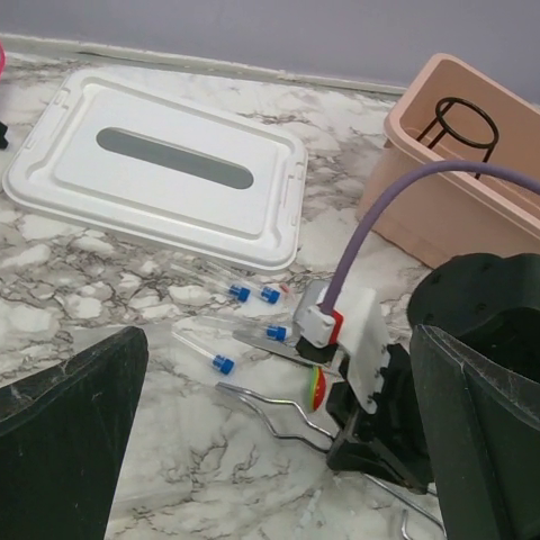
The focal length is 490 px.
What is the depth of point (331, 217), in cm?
58.2
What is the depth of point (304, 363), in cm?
46.4
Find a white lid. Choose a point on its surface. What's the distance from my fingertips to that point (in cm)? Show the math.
Where the fingertips would meet: pixel (281, 337), depth ≈ 14.9 cm
White lid: pixel (140, 163), depth ≈ 51.1 cm
Forward = object depth - fingertip depth = 51.1 - 14.9 = 36.2 cm
Right of the fingertips ≈ -16.6 cm
Down from the fingertips ≈ -13.7 cm
Straight-line distance = √(forward² + right² + down²) = √(36.2² + (-16.6)² + (-13.7)²) = 42.1 cm
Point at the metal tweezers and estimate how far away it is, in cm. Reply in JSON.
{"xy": [239, 393], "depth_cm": 42.8}
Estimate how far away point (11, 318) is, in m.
0.399
